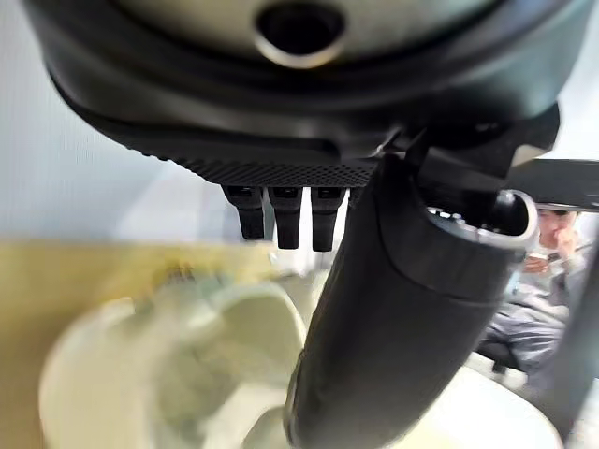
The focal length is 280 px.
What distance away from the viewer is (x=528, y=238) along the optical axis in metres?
0.053

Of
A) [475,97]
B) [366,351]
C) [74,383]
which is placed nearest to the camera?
[475,97]

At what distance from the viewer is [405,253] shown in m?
0.054

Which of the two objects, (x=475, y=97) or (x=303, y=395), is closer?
(x=475, y=97)

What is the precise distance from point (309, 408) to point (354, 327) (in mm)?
36

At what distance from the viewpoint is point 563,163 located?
142 mm

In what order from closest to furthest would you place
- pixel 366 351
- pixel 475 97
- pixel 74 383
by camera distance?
1. pixel 475 97
2. pixel 366 351
3. pixel 74 383

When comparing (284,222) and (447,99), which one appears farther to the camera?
(284,222)

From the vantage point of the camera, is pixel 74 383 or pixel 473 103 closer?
pixel 473 103

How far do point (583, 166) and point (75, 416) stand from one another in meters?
0.259

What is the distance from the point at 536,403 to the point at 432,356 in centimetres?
13.9

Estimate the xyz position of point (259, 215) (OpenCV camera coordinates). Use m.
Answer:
(-0.029, -0.011, 0.157)

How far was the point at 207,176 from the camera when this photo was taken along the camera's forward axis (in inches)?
3.43

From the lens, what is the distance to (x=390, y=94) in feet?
0.152

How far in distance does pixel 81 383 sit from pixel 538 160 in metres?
0.247

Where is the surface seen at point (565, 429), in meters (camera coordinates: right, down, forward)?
(0.129, 0.099, 0.142)

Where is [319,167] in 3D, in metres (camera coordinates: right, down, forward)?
(0.002, -0.018, 0.076)

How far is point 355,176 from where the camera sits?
0.261 feet

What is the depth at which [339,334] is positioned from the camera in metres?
0.070

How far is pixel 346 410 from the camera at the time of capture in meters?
0.077

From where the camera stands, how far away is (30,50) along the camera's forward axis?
151 millimetres

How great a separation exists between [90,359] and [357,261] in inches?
5.74

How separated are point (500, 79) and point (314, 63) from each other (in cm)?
2.9
